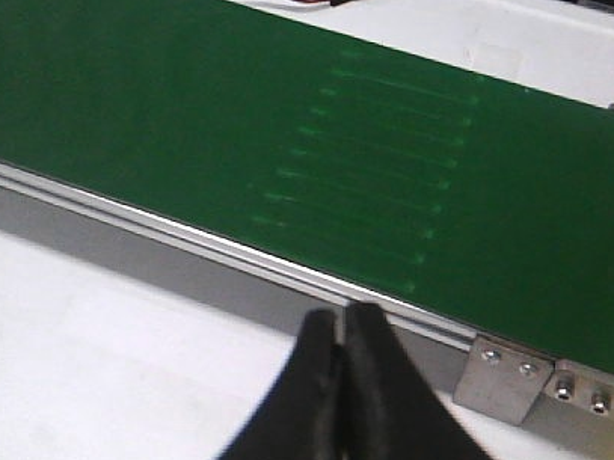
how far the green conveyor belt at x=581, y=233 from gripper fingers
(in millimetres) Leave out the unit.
250
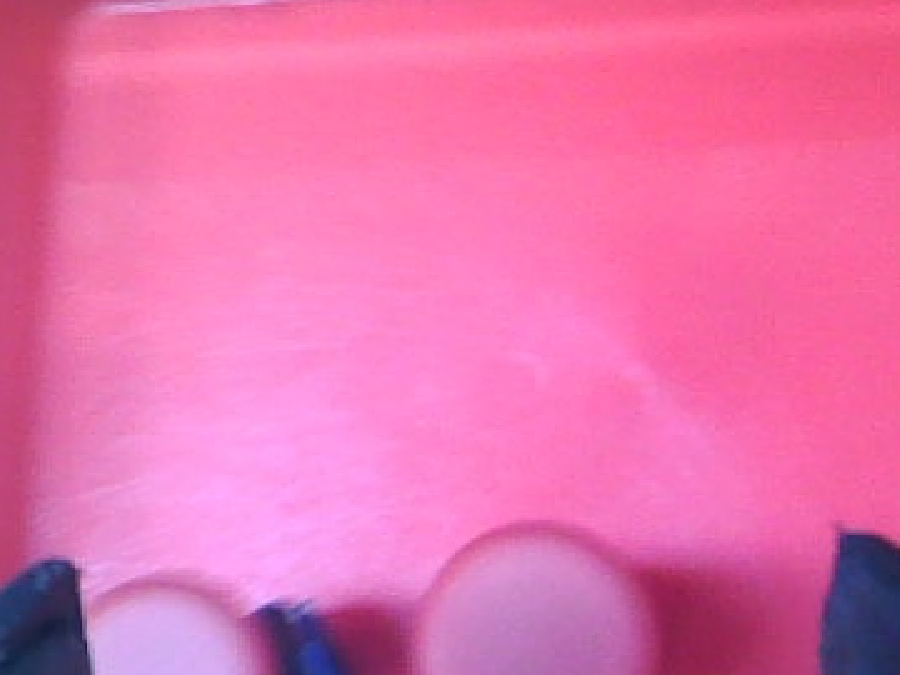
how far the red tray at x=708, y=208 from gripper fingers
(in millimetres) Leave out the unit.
187
